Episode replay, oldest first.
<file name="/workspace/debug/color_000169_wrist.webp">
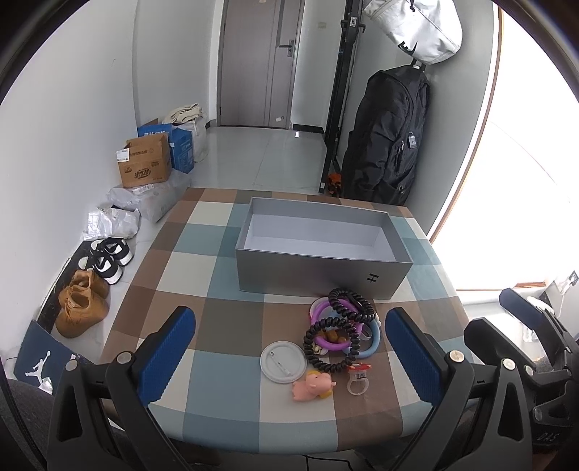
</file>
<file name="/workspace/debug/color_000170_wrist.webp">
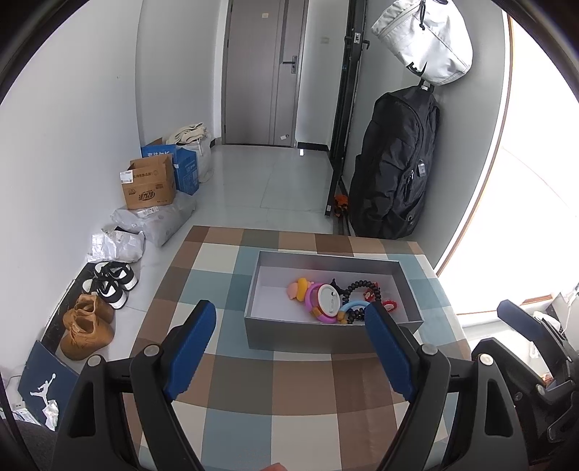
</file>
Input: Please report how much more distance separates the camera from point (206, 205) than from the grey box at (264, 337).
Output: About 41.5in
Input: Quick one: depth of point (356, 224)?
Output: About 25.6in
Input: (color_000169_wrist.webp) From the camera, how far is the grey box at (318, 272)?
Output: About 8.5in
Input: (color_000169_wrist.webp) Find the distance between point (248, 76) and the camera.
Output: About 73.1in
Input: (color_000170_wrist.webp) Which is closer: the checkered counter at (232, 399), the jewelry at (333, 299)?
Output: The checkered counter
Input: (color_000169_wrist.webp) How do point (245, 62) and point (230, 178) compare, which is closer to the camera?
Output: Point (230, 178)
